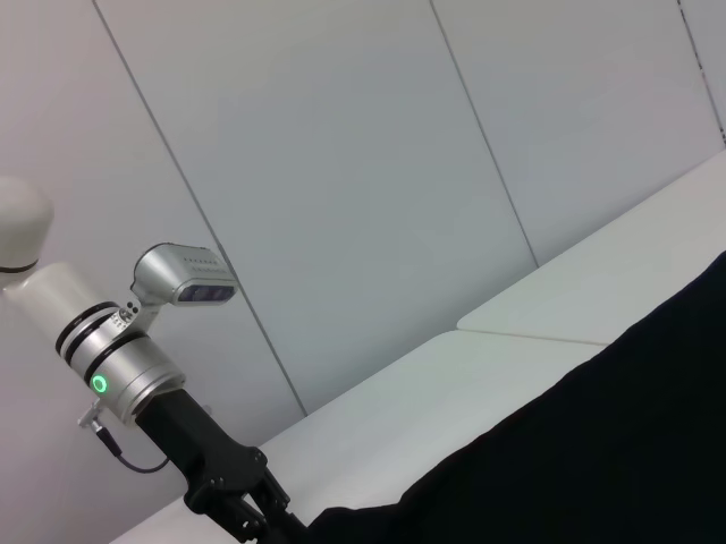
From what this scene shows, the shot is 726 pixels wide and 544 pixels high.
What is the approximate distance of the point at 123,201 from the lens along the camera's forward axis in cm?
75.9

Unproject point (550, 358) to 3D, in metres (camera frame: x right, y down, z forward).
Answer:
(0.174, 0.081, 0.662)

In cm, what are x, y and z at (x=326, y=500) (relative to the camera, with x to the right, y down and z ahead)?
(-3.7, 19.5, 59.4)

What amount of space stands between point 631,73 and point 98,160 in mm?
756

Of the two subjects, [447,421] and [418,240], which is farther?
[418,240]

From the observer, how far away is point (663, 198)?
1000 mm

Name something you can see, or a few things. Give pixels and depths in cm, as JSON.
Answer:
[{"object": "table", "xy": [477, 375], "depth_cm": 70.2}]

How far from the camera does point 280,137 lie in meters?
0.827

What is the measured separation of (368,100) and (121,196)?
32.1 centimetres

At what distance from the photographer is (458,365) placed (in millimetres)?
745

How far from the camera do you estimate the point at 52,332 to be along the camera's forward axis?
1.716ft

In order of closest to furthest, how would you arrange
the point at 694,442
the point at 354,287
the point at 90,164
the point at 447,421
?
1. the point at 694,442
2. the point at 447,421
3. the point at 90,164
4. the point at 354,287

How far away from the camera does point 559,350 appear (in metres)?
0.670

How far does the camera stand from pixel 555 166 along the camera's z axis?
0.983 m

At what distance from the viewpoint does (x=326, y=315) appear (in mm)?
861

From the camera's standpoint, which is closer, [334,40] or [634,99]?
[334,40]

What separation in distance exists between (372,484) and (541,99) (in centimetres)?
62.2

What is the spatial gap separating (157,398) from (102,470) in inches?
12.56
